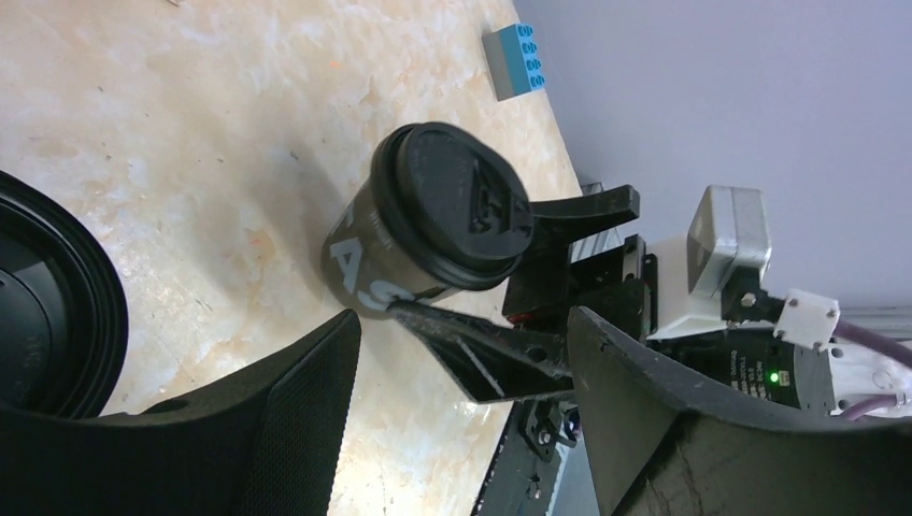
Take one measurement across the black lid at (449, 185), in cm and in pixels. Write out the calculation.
True size ≈ 7.6 cm
Edge pixels: (401, 142), (523, 251)
Apparent size = √((523 − 401)² + (251 − 142)²) = 164 px
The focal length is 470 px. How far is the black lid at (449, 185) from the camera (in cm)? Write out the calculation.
Depth = focal length × true size ÷ apparent size = 470 × 7.6 ÷ 164 = 21.8 cm
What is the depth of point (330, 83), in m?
0.296
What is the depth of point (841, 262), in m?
0.639
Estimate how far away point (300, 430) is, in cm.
9.4
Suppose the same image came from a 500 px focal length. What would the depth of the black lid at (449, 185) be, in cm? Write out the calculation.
Depth = focal length × true size ÷ apparent size = 500 × 7.6 ÷ 164 = 23.2 cm
